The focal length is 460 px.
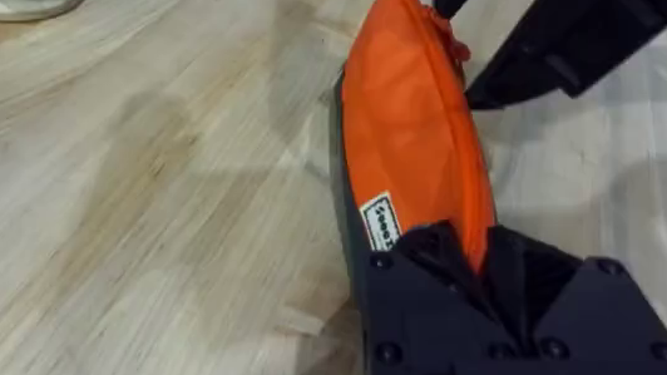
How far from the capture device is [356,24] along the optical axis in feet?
1.33

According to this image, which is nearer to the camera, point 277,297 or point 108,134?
point 277,297

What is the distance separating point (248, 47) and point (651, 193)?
34.5 cm

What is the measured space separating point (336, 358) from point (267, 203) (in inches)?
3.86

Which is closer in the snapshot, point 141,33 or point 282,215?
point 282,215

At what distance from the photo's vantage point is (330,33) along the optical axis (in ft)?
1.28

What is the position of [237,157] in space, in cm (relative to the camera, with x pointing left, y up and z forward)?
(6.0, 1.9, 29.0)

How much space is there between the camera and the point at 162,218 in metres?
0.25

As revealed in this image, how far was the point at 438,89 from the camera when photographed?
0.23 m

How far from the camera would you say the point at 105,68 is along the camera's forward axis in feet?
1.02

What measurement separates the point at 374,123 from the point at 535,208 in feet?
0.50

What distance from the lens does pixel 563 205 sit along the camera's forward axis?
33.3 cm

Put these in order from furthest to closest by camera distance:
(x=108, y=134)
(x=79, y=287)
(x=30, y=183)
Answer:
(x=108, y=134) → (x=30, y=183) → (x=79, y=287)

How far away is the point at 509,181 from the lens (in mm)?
335

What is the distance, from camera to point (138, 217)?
0.25 metres

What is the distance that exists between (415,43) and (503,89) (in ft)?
0.18

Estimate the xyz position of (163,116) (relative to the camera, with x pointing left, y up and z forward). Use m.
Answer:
(0.108, 0.045, 0.297)

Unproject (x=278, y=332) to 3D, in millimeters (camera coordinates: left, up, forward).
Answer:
(27, -74, 231)

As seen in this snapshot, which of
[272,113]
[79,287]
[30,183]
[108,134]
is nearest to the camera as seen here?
[79,287]

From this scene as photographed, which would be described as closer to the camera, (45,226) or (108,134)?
(45,226)

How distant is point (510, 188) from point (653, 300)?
0.391 feet

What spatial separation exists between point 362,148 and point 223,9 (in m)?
0.20

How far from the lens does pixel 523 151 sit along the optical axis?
0.36 metres
